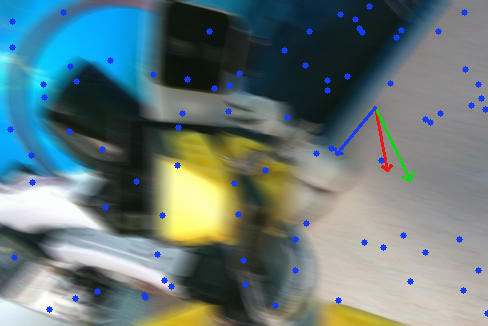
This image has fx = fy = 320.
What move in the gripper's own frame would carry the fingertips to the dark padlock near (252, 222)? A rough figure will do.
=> Left: 5 mm / up: 17 mm / forward: 26 mm
